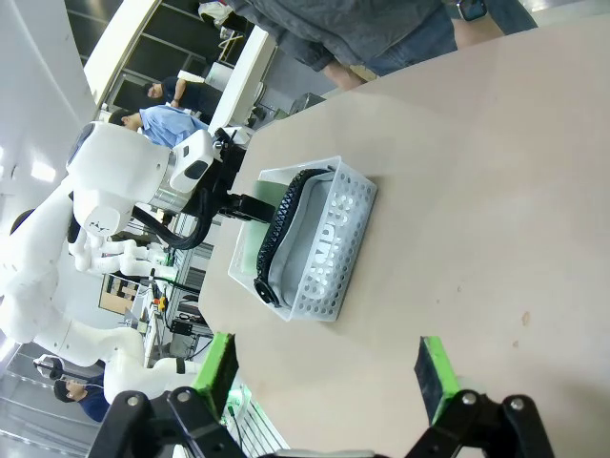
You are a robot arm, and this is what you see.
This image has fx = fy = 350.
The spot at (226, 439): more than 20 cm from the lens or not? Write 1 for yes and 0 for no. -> 0
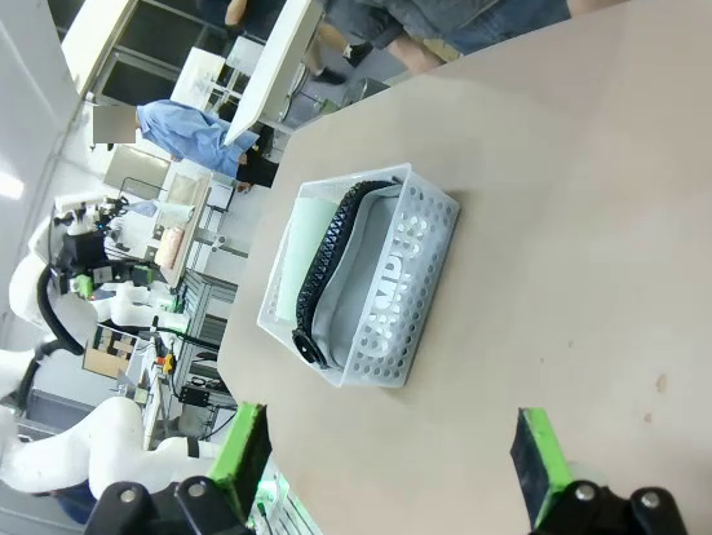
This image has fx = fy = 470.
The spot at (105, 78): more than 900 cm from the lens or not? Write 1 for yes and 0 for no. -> 0
